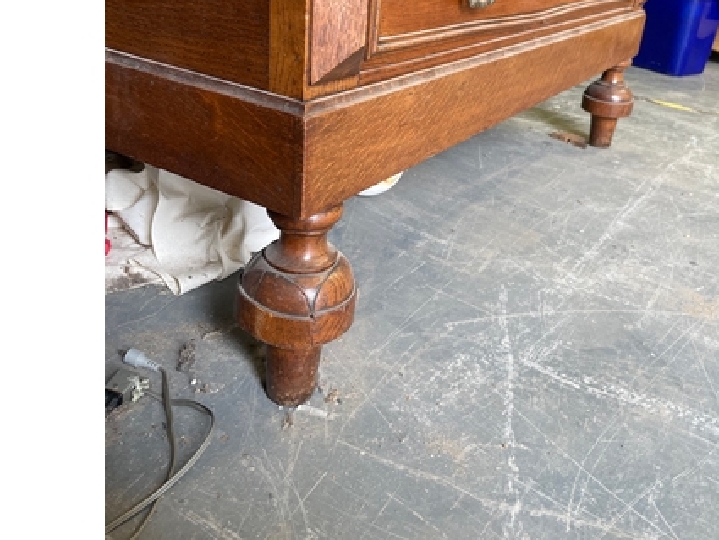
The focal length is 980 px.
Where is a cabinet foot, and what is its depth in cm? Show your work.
Pixel: (296, 302)
Edge pixels: (283, 405), (312, 215)
Span in the image = √((312 - 283)² + (405 - 215)²) = 192 px
Real span ≈ 19.0 cm
Depth = focal length · real span / span in the image = 980 · 19.0 / 192 = 97.0 cm
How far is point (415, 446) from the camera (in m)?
0.989
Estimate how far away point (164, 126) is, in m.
0.959
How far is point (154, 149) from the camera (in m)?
0.976
